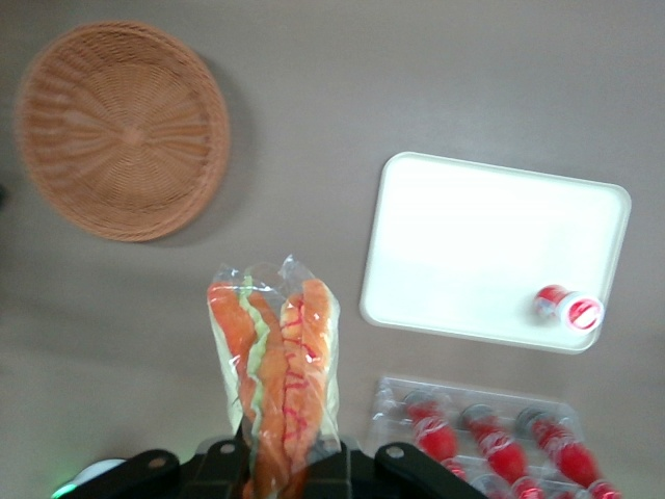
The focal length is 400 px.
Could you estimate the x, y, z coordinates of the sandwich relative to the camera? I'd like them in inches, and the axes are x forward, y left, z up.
(5.3, 0.7, -1.4)
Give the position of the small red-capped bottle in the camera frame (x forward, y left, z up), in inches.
(22.3, -13.0, -3.0)
